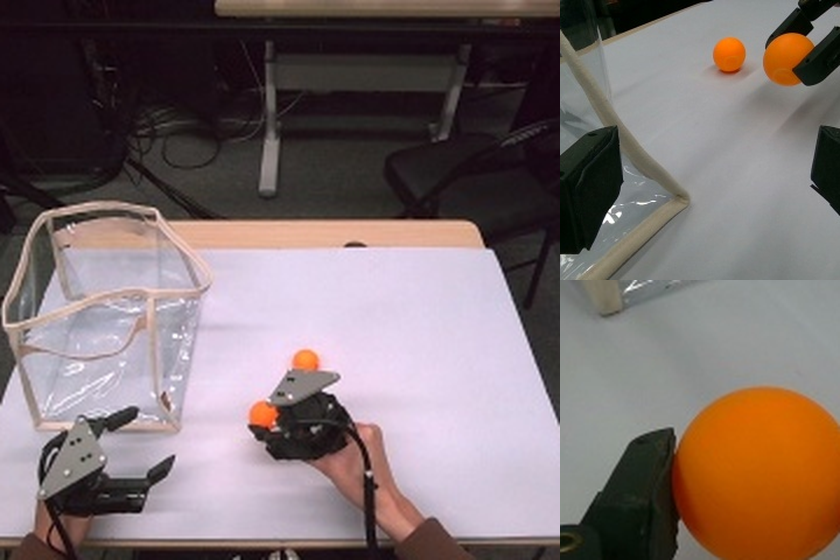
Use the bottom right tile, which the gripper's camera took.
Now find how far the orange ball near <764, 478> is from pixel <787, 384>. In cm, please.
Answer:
Roughly 12.4 centimetres.
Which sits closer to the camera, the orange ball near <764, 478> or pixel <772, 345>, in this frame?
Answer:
The orange ball near <764, 478>.
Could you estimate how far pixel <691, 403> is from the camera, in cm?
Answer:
Roughly 18.2 centimetres.
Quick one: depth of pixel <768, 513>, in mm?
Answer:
Roughly 68 millimetres.
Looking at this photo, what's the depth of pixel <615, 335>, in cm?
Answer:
Roughly 20.4 centimetres.
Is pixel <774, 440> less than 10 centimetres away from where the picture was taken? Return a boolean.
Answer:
True
